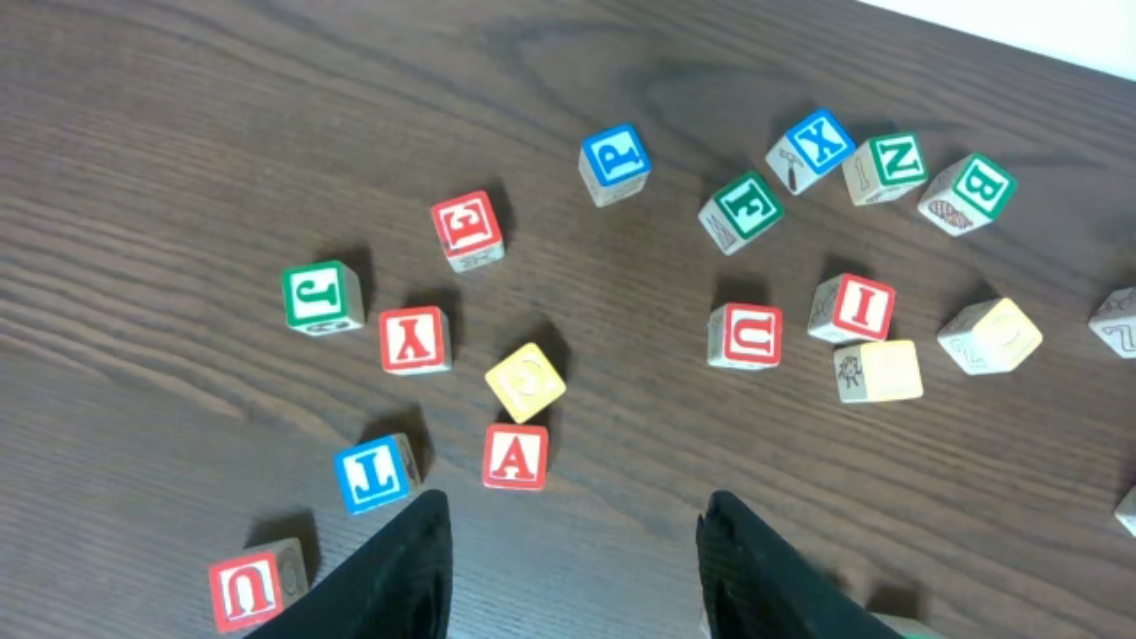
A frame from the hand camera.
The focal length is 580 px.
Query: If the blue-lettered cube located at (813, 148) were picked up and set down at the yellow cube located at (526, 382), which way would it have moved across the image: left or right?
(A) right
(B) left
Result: (B) left
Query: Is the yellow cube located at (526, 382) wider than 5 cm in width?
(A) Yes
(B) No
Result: (B) No
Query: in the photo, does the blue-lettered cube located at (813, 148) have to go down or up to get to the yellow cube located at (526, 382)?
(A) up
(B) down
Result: (B) down
